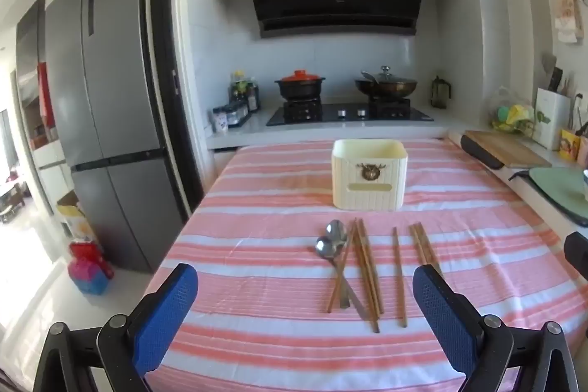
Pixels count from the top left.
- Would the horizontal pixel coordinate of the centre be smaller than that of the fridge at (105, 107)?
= no
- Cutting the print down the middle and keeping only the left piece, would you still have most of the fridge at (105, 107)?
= yes
